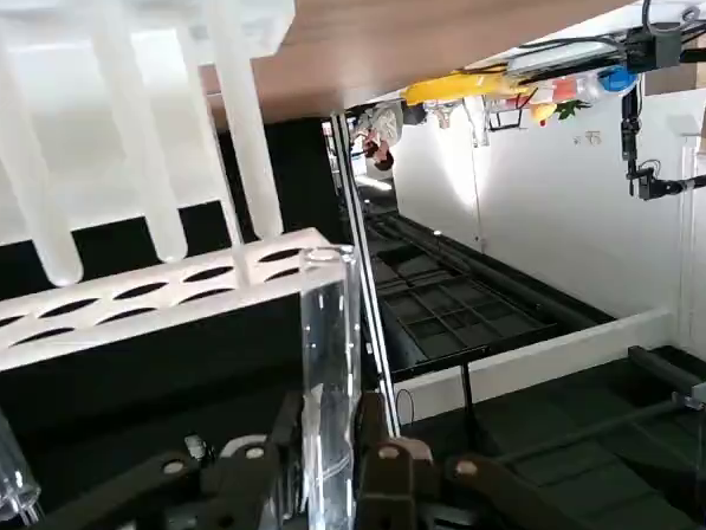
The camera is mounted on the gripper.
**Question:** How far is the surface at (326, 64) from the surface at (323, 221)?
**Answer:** 108.5 cm

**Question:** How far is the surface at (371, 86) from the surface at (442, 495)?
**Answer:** 60.4 cm

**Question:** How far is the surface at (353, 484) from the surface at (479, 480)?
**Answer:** 5.6 cm

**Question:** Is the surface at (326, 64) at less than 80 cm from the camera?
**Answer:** yes

